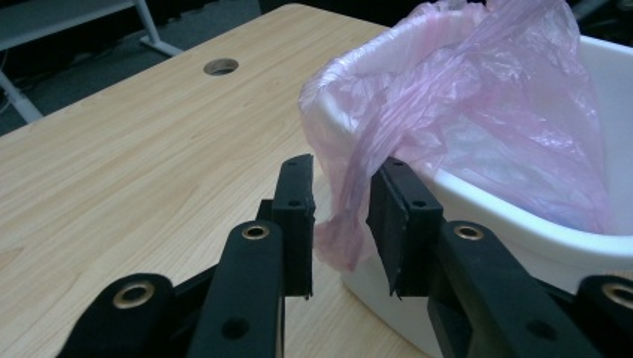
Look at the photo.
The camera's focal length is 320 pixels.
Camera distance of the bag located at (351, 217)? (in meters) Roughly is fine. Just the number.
0.11

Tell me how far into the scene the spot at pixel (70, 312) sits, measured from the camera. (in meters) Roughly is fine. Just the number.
0.23

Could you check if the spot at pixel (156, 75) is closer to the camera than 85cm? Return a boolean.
true

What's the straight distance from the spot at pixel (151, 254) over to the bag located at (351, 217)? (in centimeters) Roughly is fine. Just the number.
21

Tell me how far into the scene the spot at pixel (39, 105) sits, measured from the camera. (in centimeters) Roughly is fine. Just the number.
155

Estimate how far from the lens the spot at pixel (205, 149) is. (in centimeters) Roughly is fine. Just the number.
34

